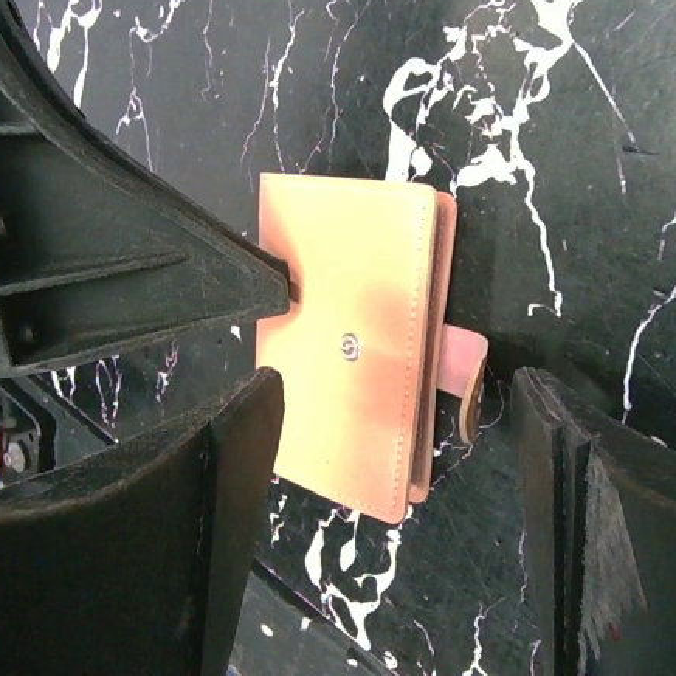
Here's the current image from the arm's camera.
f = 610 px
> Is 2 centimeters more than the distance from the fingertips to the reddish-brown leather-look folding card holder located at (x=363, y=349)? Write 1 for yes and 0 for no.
0
